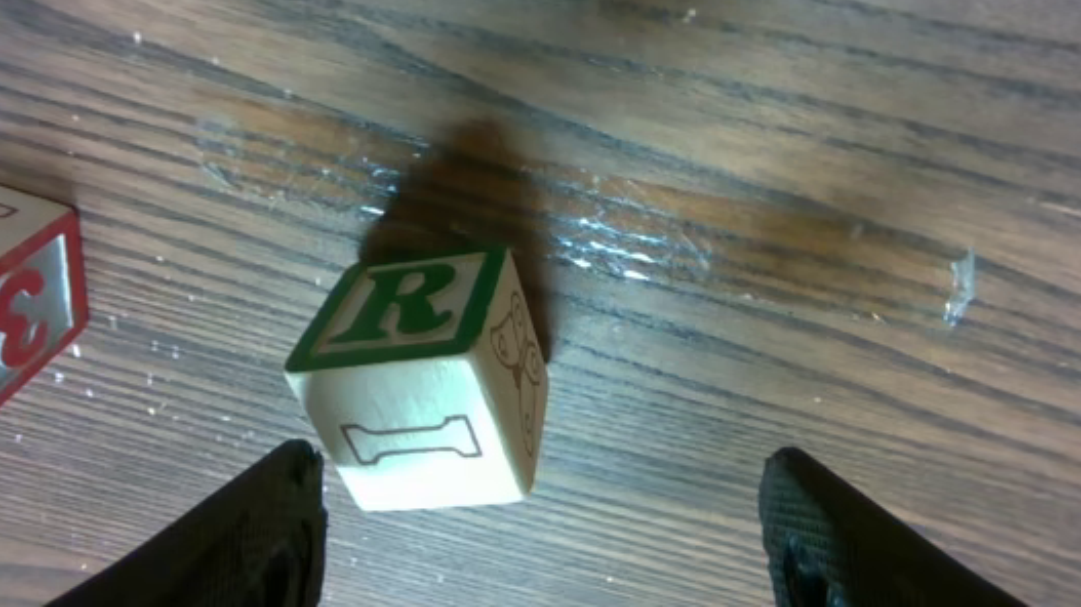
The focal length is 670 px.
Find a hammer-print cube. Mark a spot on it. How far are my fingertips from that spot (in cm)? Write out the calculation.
Where the fingertips would meet: at (557, 479), depth ≈ 9.5 cm
Hammer-print cube: at (415, 368), depth ≈ 9.0 cm
Ahead = object depth - fingertip depth = 9.0 - 9.5 = -0.5 cm
Right of the fingertips ≈ -1.9 cm
Down from the fingertips ≈ -1.7 cm
Distance = √(ahead² + right² + down²) = √((-0.5)² + (-1.9)² + (-1.7)²) = 2.6 cm
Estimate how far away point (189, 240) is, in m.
0.120
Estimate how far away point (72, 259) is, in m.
0.121
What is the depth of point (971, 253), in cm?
10.6
